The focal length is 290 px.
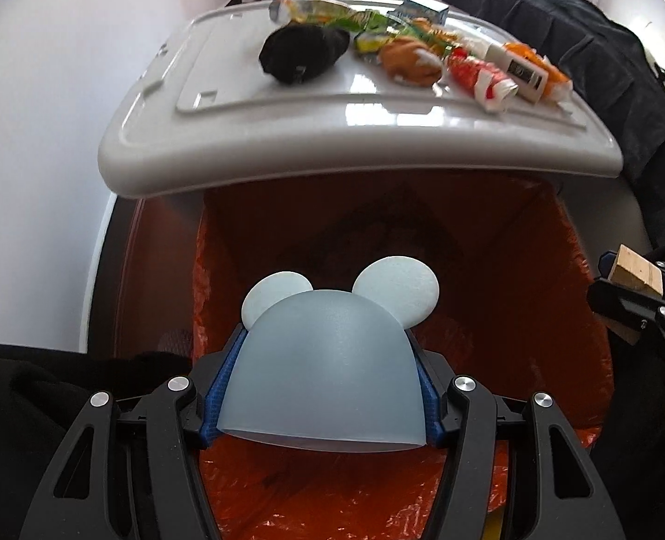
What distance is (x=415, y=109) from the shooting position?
0.650 feet

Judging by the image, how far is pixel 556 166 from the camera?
0.202m

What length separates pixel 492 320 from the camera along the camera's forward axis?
1.186ft

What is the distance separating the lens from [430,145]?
0.182 meters

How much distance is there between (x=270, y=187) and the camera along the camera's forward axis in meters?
0.219

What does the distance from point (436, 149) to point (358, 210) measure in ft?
0.310

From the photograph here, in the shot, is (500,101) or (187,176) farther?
(500,101)

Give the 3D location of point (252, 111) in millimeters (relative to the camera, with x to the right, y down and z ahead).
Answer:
(-60, -122, 189)

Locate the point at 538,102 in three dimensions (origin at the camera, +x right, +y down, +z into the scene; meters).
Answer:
(0.258, -0.204, 0.237)

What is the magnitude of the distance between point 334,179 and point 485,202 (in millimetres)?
159

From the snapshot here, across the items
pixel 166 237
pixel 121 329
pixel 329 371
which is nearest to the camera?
pixel 329 371

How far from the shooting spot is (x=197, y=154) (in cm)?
16.5

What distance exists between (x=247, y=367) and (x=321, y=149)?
0.148m

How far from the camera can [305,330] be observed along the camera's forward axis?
7.3 cm

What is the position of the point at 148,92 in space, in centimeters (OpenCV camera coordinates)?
(-18.8, -18.1, 20.5)

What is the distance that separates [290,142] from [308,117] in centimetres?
3.0

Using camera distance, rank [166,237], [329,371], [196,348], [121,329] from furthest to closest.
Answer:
[166,237]
[121,329]
[196,348]
[329,371]

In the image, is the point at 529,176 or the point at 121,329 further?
the point at 121,329

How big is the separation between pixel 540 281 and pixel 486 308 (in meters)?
0.118

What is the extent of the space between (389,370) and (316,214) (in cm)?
20.2

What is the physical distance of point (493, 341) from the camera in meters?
0.360

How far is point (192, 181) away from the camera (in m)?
0.172

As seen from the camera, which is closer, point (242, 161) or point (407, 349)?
point (407, 349)
